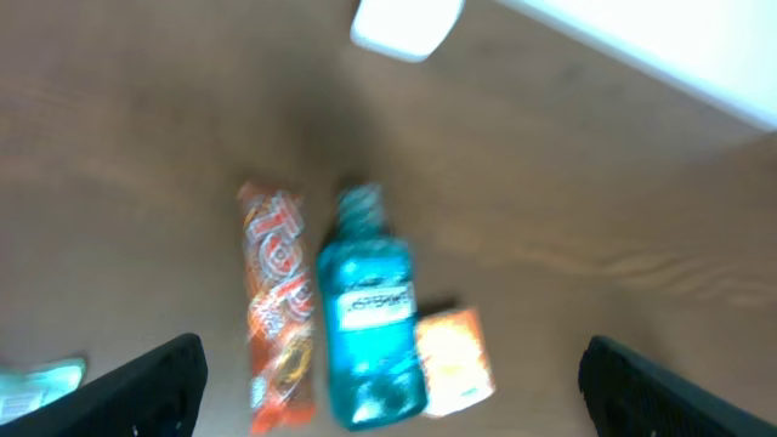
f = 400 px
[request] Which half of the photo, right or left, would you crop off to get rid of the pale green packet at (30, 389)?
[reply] left
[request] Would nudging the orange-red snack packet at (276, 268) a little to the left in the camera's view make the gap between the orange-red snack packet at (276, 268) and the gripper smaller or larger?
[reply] larger
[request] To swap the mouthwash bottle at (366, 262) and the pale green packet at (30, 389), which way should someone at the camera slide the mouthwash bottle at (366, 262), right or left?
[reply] left
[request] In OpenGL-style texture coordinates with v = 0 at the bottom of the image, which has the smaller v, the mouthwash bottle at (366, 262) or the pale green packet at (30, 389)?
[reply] the pale green packet
